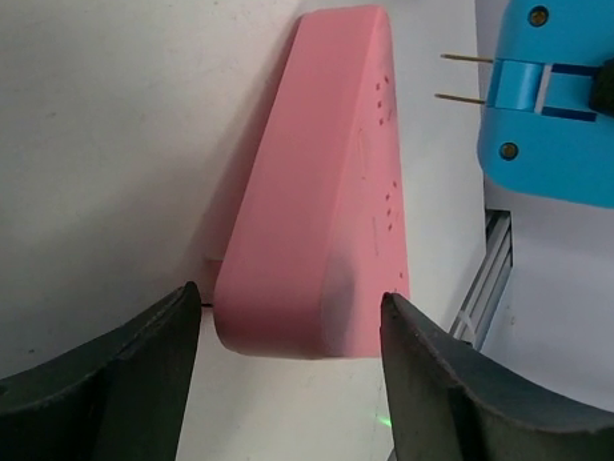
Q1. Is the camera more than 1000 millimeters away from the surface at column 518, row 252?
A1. Nope.

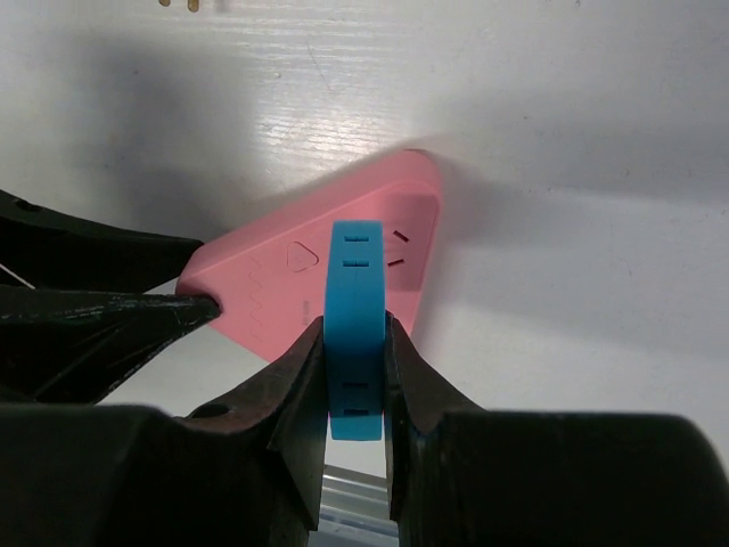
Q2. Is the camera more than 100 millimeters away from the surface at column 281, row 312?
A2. Yep.

